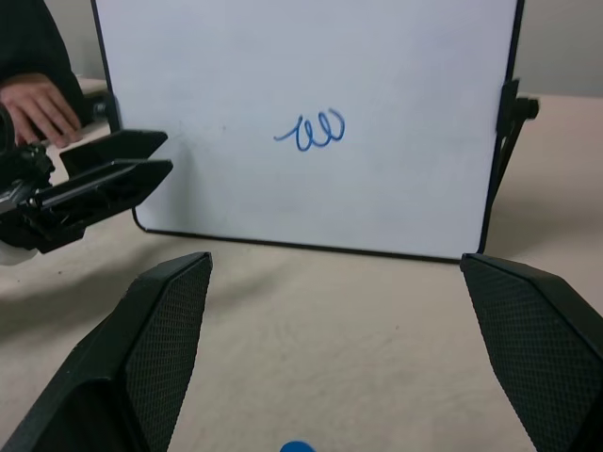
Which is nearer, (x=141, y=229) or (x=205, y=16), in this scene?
(x=205, y=16)

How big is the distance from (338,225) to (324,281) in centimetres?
4.8

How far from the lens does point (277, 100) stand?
26.2 cm

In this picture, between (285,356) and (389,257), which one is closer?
(285,356)

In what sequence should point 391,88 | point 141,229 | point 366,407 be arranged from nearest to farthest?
point 366,407
point 391,88
point 141,229

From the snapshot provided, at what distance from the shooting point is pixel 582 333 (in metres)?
0.061

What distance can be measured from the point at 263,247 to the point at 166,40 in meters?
0.169

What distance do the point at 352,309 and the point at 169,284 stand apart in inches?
7.10

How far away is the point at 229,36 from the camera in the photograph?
25.5 centimetres

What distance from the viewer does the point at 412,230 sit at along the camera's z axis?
270mm

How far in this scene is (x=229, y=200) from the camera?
11.84 inches

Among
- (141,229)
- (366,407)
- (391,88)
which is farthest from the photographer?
(141,229)

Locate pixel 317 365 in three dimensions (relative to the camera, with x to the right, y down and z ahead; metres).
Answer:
(0.011, 0.078, 0.206)

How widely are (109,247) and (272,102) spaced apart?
18.6cm

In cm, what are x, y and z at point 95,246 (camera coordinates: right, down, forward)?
(-17.4, 1.8, 32.0)

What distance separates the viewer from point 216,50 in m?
0.261

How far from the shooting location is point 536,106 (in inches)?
8.79

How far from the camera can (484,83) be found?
0.731 ft

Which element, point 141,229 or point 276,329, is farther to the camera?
point 141,229

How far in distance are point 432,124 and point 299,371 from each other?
6.84 inches

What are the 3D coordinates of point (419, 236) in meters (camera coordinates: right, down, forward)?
(0.089, 0.008, 0.270)

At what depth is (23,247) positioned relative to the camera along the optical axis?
8.84 inches

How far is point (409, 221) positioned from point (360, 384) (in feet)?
0.408
